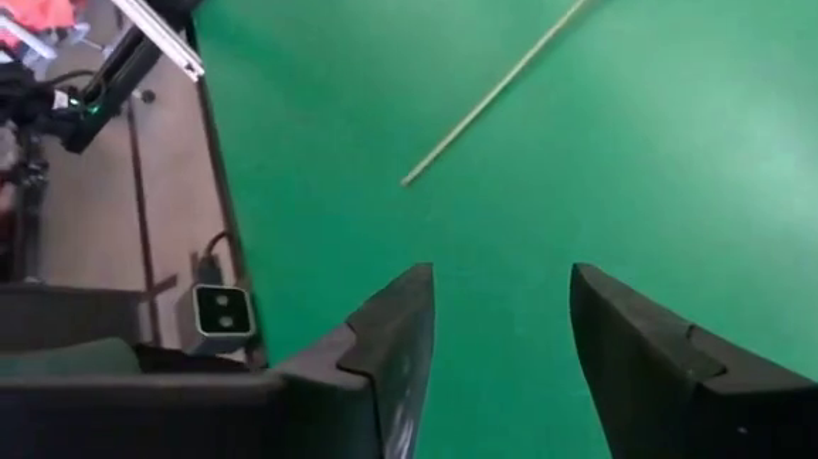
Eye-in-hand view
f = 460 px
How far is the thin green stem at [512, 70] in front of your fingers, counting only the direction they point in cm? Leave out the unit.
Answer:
22.0
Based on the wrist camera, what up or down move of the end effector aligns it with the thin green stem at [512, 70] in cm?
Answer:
up 3.4
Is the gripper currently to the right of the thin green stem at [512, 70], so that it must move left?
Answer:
nope
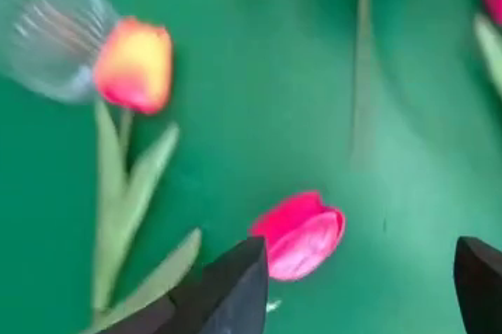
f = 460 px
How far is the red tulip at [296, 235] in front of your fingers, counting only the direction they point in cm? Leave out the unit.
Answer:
10.4
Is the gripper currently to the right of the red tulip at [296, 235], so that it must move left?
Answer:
yep
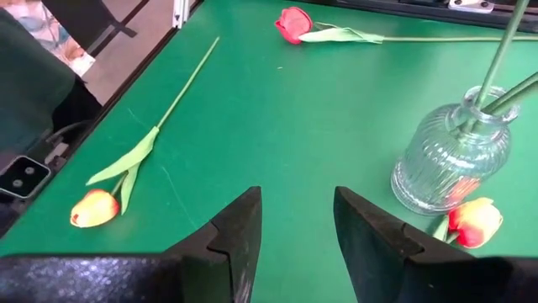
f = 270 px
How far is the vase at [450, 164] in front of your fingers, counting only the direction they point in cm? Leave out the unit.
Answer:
8.3
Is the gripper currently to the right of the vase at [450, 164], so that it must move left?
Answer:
nope
